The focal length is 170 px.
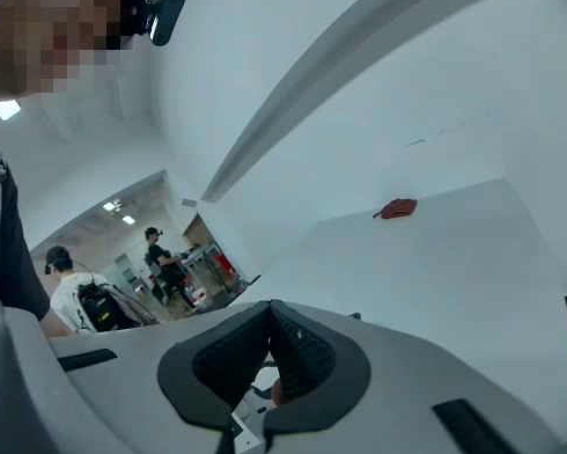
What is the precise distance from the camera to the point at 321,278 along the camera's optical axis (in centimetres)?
59.8

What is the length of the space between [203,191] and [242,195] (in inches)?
21.95

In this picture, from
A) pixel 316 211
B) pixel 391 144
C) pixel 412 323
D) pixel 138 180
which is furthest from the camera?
pixel 138 180

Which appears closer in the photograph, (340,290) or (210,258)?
(340,290)

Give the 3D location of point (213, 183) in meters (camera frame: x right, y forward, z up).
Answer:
(-0.661, 1.542, 0.412)

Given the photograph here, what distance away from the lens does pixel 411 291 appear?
1.115ft

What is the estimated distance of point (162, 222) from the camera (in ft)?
14.351

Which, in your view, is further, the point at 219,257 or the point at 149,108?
the point at 219,257

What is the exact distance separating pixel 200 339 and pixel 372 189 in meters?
0.828

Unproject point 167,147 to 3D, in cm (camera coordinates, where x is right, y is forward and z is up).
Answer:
(-147.3, 181.7, 101.4)

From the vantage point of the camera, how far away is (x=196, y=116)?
3.363 ft

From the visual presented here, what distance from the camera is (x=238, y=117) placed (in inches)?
30.13

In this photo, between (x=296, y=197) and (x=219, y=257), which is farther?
(x=219, y=257)

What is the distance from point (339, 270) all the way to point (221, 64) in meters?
1.051

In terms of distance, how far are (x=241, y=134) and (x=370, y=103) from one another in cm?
63.3

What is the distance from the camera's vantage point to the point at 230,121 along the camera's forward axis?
816 millimetres

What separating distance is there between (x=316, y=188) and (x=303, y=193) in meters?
0.108

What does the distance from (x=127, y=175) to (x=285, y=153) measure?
1.914 m

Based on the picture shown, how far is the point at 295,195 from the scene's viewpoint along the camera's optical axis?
1.073m

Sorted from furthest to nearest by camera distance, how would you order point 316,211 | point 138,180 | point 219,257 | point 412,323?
point 219,257, point 138,180, point 316,211, point 412,323

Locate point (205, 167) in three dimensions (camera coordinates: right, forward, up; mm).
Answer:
(-668, 1363, 515)

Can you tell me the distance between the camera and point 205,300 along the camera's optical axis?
186.9cm

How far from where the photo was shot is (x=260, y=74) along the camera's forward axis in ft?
1.792
